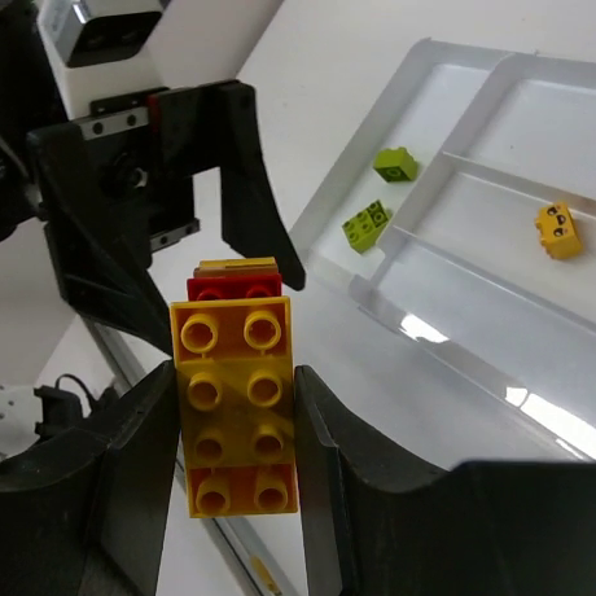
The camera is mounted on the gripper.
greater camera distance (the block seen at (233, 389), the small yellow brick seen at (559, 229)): the small yellow brick
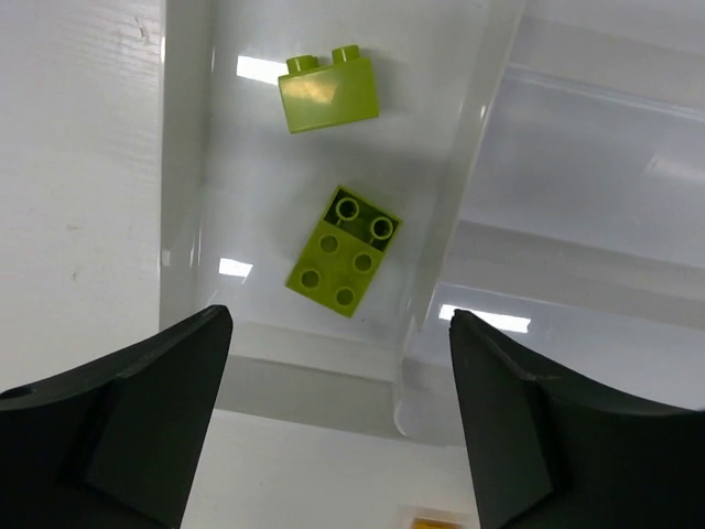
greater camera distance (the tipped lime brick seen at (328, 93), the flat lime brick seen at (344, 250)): the flat lime brick
